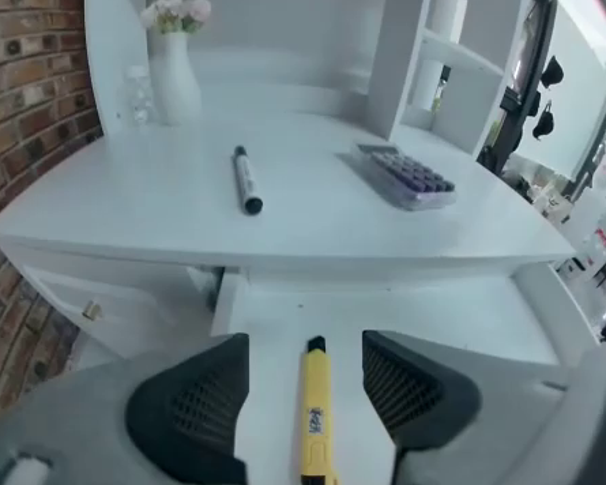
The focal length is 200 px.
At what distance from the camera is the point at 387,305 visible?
26.2cm

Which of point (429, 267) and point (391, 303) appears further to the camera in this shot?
point (391, 303)

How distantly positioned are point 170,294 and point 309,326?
0.157 m

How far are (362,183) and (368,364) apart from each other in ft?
0.697

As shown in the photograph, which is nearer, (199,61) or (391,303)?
(391,303)

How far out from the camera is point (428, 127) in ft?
1.959

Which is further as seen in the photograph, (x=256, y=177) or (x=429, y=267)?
(x=256, y=177)

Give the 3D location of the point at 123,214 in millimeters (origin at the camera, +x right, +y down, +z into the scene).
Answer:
(-178, -26, 166)

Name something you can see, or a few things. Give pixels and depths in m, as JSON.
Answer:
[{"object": "yellow utility knife", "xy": [316, 416], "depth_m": 0.160}]

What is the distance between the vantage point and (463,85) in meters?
0.417

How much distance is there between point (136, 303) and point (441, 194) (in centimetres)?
37.7

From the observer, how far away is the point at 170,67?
1.013 ft

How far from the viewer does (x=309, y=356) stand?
0.671ft

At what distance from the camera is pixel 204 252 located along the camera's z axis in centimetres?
14.7

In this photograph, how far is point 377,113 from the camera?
1.532 feet

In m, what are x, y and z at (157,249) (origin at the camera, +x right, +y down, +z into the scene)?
(-0.115, 0.007, 0.143)

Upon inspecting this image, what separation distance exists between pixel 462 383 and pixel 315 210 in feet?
0.561

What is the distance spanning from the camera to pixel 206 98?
1.670 feet
